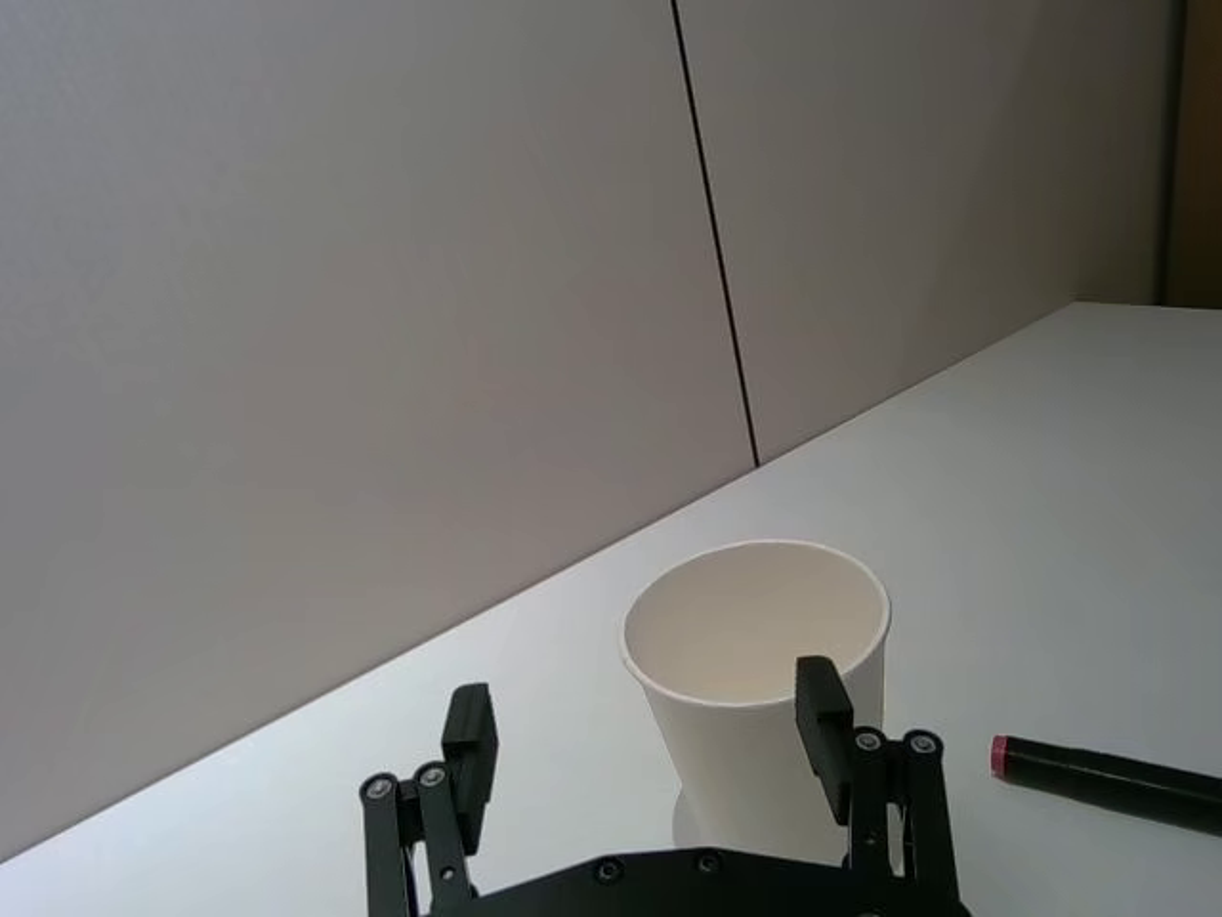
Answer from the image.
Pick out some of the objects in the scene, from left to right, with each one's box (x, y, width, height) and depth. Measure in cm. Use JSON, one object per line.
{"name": "white paper cup", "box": [621, 541, 269, 323], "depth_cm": 28.4}
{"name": "black marker", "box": [991, 736, 231, 99], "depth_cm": 26.6}

